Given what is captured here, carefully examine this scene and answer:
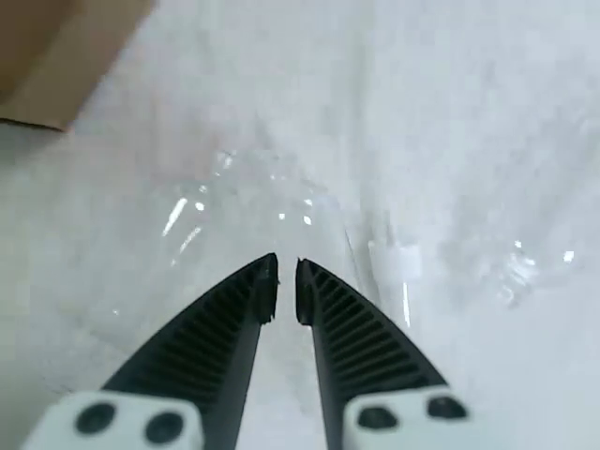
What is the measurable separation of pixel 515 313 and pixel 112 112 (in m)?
0.217

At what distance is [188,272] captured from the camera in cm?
20.2

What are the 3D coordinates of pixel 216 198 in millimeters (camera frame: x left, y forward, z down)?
(37, 199, -10)

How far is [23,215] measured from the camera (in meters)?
0.195

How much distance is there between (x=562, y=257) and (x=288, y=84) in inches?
6.31

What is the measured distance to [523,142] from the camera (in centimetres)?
20.6

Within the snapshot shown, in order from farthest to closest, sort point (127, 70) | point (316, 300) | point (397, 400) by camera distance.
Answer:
point (127, 70) → point (316, 300) → point (397, 400)

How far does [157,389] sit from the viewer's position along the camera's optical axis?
3.22 inches

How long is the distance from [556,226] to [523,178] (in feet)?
0.098

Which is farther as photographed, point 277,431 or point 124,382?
point 277,431

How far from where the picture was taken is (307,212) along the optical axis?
0.665ft

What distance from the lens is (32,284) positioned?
0.647 feet

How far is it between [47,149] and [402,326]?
187 millimetres

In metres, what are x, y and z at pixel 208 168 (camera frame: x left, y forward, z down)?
(0.040, 0.197, -0.024)

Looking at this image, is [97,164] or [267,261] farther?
[97,164]

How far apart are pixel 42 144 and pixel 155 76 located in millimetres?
59

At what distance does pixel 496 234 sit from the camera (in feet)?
0.689

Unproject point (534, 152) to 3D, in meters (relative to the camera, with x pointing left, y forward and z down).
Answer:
(-0.116, 0.207, -0.033)

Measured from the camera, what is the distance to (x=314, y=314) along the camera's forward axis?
115mm

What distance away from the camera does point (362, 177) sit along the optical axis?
0.202m

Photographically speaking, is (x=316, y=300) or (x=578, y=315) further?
(x=578, y=315)

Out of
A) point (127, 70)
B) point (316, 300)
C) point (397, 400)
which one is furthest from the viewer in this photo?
point (127, 70)

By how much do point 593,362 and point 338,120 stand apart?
18.4 centimetres
